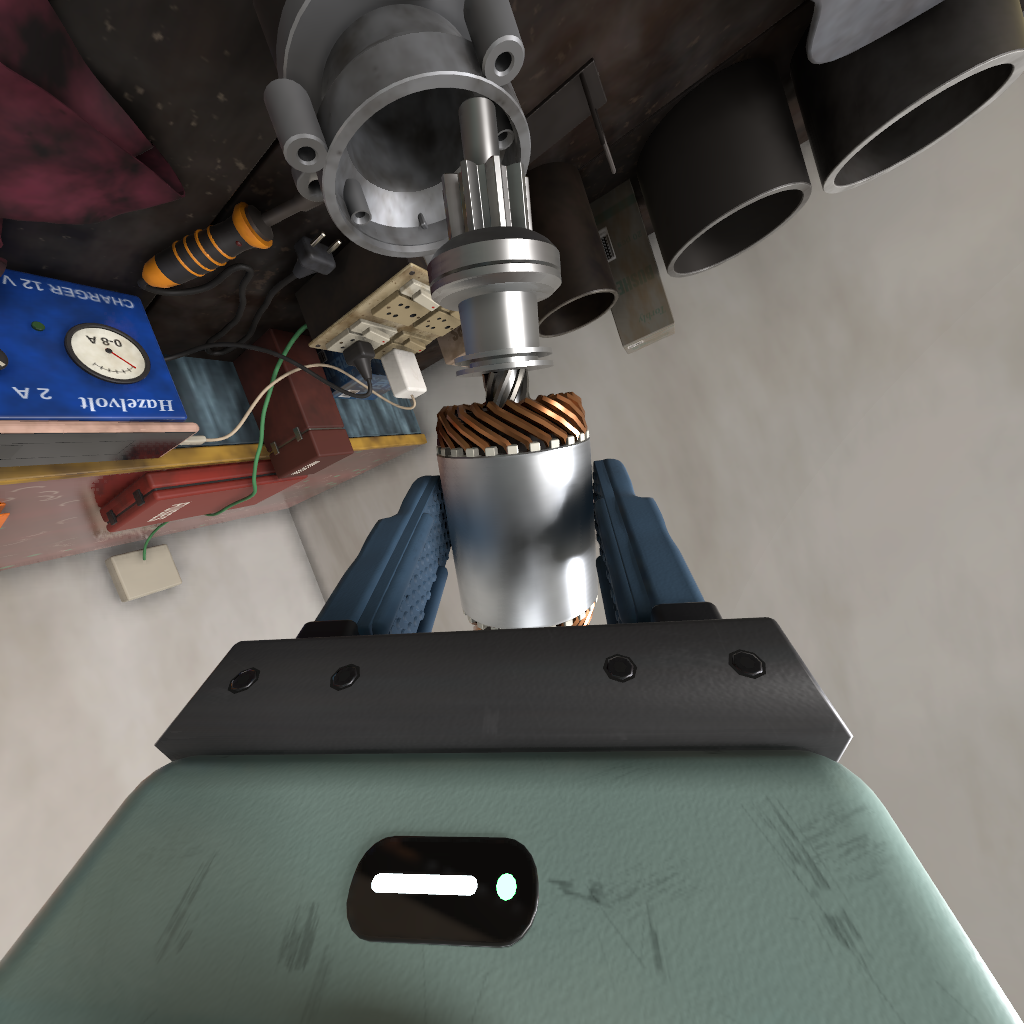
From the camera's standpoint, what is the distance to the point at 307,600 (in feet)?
3.156

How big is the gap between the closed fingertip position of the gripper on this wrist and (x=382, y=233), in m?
0.155

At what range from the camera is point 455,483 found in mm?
129

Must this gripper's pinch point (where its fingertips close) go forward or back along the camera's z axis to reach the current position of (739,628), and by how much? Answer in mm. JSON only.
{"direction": "back", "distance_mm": 92}

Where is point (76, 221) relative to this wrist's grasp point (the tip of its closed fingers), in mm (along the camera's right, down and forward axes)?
(-249, -159, 69)

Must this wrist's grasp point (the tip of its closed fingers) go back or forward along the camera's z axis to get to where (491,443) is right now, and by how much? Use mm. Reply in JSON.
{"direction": "back", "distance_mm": 31}

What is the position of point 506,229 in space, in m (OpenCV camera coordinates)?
(-0.002, -0.079, 0.110)

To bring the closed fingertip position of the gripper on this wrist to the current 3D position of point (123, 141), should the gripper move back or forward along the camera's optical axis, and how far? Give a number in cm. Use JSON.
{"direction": "forward", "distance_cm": 5.1}

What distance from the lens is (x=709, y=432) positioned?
1.787 ft

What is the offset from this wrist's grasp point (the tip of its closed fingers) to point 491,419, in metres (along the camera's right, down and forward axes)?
(-0.009, -0.023, -0.035)

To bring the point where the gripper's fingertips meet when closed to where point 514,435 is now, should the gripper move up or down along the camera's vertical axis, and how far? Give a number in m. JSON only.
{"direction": "up", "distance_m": 0.018}

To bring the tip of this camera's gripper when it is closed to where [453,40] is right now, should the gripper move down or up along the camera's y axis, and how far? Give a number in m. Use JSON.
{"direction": "up", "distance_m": 0.150}

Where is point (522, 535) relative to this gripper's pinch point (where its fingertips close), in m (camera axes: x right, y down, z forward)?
(0.000, 0.012, -0.028)

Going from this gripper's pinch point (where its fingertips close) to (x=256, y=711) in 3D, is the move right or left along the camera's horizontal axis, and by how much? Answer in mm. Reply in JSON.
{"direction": "left", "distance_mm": 42}

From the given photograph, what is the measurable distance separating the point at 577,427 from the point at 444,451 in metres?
0.045

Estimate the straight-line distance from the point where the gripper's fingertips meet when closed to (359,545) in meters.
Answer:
0.828

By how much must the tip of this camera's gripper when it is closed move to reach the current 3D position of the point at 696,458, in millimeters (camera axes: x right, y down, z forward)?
(258, -71, 405)

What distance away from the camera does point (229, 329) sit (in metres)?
0.405

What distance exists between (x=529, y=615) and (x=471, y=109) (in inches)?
6.02
